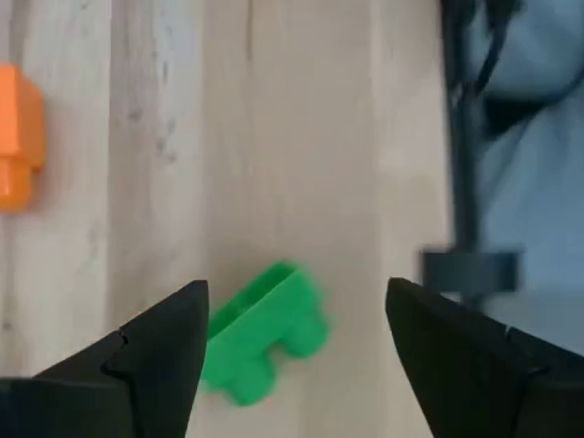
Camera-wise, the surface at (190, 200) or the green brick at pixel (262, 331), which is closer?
the green brick at pixel (262, 331)

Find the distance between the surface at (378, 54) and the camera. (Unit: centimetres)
It's 22.6 cm away.

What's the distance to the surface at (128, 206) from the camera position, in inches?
It's roughly 7.3 in from the lens.

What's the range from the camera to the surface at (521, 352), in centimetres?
Roughly 6.7 cm.

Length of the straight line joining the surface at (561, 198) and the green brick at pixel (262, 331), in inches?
Around 7.9 in, point to point.

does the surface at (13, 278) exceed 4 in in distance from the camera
Yes

